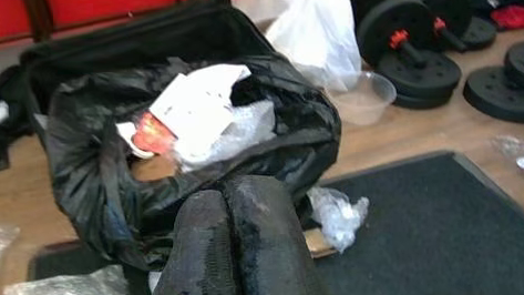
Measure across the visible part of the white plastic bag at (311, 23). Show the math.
Actual size ~ 21.4 cm
Edge pixels: (273, 23), (352, 23)
Apparent size = 352 - 273 = 79 px
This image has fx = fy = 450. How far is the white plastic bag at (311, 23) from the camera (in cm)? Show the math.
Distance from the camera = focal length * actual size / apparent size = 450 * 21.4 / 79 = 121.9 cm
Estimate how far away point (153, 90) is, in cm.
93.2
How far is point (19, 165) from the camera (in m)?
1.096
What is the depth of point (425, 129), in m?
1.099
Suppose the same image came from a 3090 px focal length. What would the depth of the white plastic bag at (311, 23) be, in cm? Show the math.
Distance from the camera = focal length * actual size / apparent size = 3090 * 21.4 / 79 = 837.0 cm
